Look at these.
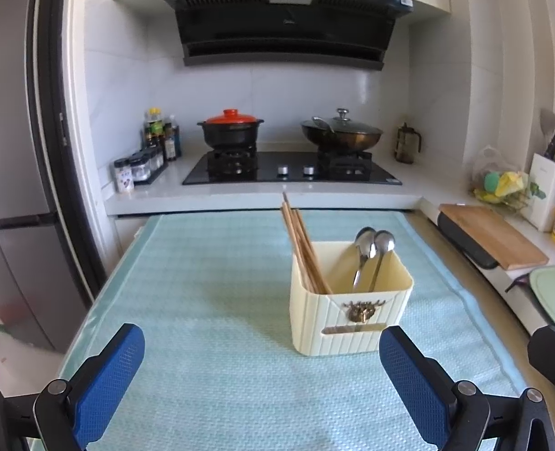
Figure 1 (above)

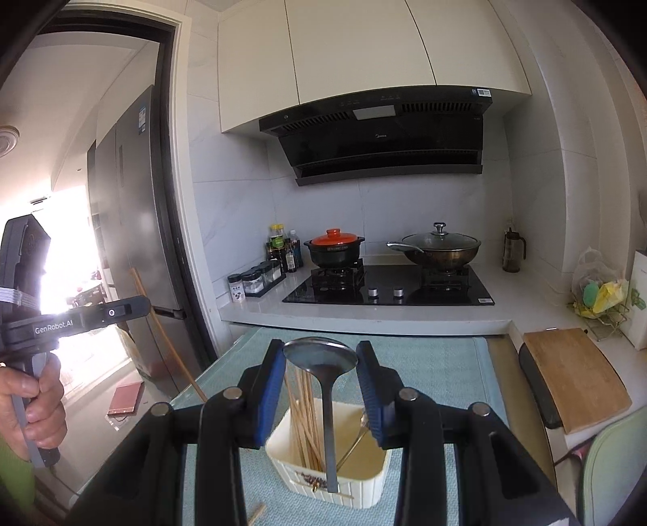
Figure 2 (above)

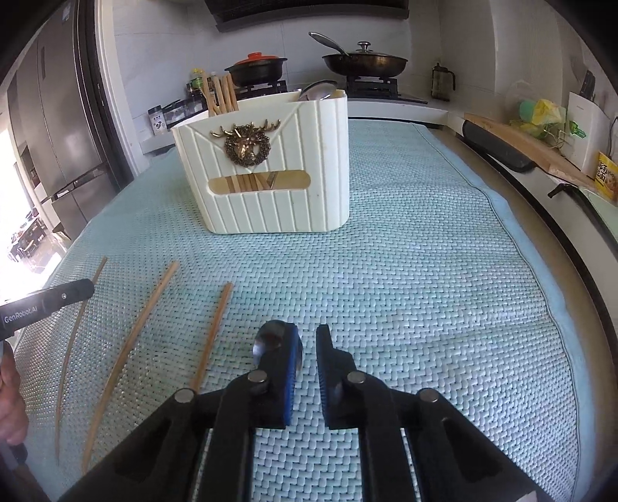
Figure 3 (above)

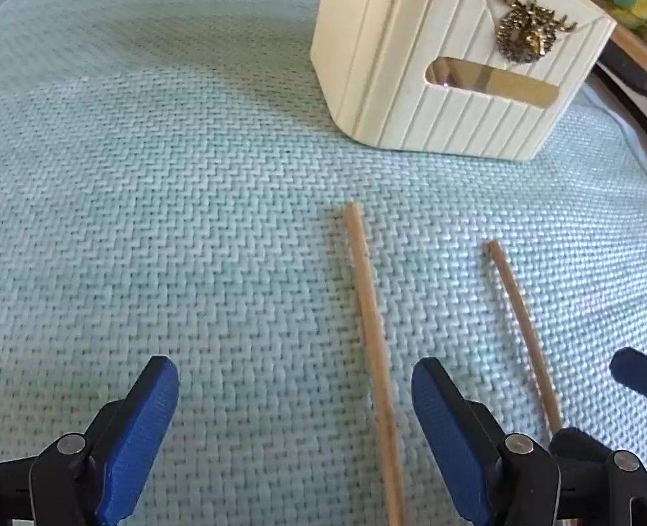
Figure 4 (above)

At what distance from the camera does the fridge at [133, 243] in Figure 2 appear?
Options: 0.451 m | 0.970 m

0.970 m

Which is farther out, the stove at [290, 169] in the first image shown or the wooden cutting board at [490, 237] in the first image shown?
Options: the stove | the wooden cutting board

the stove

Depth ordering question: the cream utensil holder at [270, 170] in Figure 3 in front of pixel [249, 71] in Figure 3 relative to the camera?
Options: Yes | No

Yes

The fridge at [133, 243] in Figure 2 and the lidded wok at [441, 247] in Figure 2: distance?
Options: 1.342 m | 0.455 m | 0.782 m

1.342 m

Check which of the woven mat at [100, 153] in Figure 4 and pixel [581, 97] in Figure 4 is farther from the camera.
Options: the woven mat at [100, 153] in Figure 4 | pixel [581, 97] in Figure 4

pixel [581, 97] in Figure 4

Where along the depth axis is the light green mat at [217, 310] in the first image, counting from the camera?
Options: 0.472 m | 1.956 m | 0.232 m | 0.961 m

0.472 m

